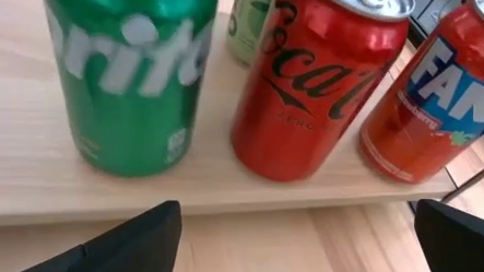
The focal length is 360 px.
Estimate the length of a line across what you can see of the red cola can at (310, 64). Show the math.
True size ~ 6.0 cm
Edge pixels: (262, 33), (366, 100)
Size in the image = sqrt((366 - 262)**2 + (100 - 33)**2) = 124 px
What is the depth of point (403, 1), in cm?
15.8
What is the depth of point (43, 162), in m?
0.190
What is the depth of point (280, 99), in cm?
17.5
